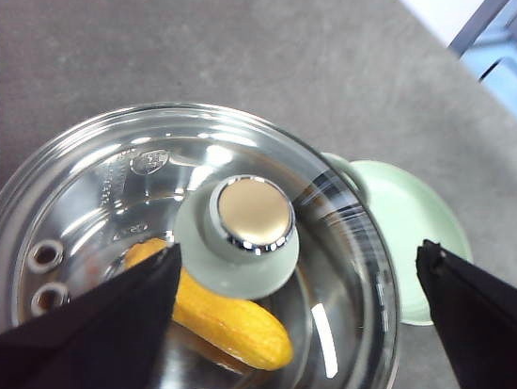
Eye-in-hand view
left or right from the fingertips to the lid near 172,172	left
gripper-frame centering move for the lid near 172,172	9.8 cm to the left; 4.4 cm down
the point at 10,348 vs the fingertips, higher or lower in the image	lower
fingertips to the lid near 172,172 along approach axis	19.4 cm
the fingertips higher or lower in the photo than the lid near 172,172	lower
